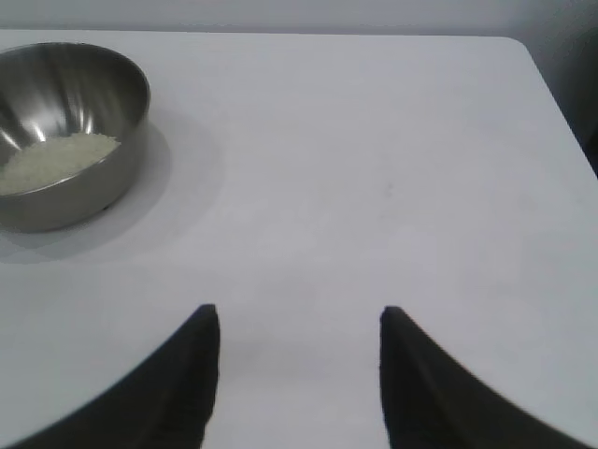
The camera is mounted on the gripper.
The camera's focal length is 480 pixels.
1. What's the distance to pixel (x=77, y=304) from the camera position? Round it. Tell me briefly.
39 centimeters.
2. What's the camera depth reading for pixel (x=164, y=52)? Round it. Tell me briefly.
65 centimeters or so.
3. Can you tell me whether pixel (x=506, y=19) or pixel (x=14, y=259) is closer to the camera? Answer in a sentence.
Pixel (x=14, y=259) is nearer the lens.
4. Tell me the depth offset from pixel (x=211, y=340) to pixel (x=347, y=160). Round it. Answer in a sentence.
It's 39 centimeters deeper.
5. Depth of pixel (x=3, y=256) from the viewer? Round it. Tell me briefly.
About 43 centimeters from the camera.
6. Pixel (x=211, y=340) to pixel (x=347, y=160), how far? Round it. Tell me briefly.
Just about 41 centimeters.
